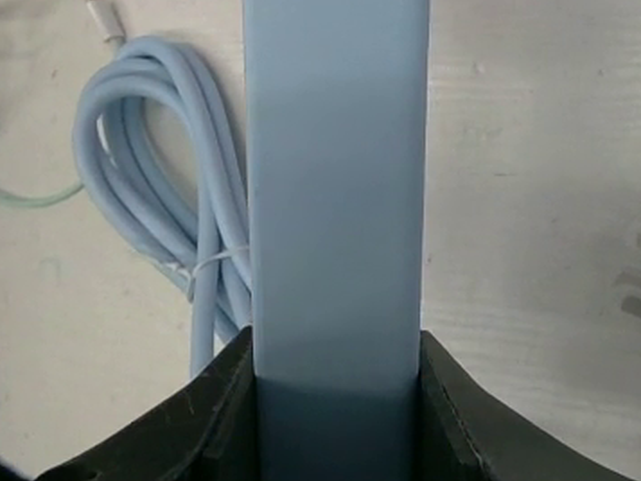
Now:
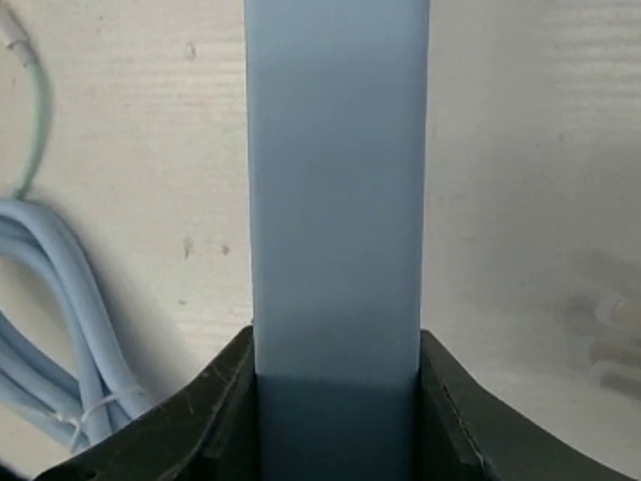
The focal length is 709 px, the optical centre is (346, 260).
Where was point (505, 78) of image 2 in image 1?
[547, 12]
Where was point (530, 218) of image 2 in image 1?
[566, 152]
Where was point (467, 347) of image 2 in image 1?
[498, 282]
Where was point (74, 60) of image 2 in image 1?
[142, 1]
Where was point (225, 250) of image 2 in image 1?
hidden
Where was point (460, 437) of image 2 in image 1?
on the gripper
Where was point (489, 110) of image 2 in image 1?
[530, 45]
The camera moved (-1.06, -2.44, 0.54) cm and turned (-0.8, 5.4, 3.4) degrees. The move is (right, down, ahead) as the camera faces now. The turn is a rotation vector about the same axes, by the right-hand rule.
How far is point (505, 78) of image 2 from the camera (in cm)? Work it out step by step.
Match in image 1: (547, 12)
Lens distortion: small
Without the rotation = (547, 12) rotated by (0.8, -5.4, -3.4) degrees = (462, -3)
Parallax in y = -3 − 78 = -81 px
Pixels from centre = -3 − 260 = -263 px
Depth = (focal length × move down − pixels from centre × move ahead) ÷ parallax = (709 × (-2.44) − (-263) × 0.54) ÷ (-81) = (-1729.96 − (-142.02)) ÷ (-81) = -1587.94 ÷ (-81) = 19.6 cm
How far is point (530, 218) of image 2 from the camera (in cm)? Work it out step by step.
Match in image 1: (566, 152)
Lens distortion: small
Without the rotation = (566, 152) rotated by (0.8, -5.4, -3.4) degrees = (488, 134)
Parallax in y = 134 − 218 = -84 px
Pixels from centre = 134 − 260 = -126 px
Depth = (focal length × move down − pixels from centre × move ahead) ÷ parallax = (709 × (-2.44) − (-126) × 0.54) ÷ (-84) = (-1729.96 − (-68.04)) ÷ (-84) = -1661.92 ÷ (-84) = 19.8 cm
